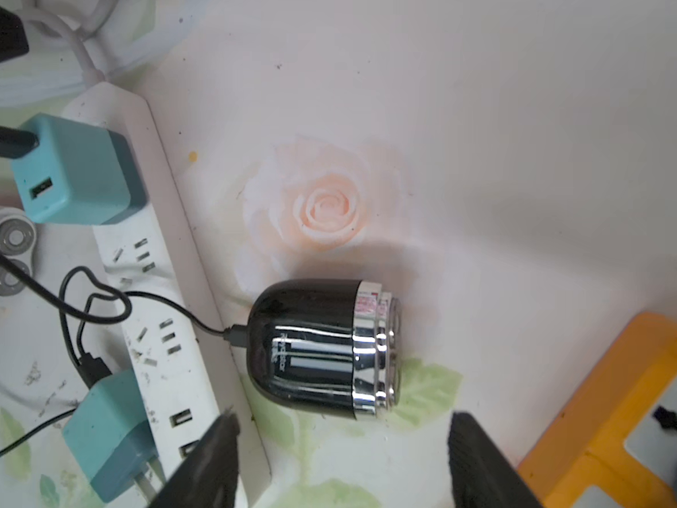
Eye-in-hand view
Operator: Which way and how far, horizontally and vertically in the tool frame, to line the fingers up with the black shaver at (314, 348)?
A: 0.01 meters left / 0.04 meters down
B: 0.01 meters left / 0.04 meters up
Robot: A
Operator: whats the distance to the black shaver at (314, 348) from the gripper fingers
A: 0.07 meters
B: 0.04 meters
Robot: A
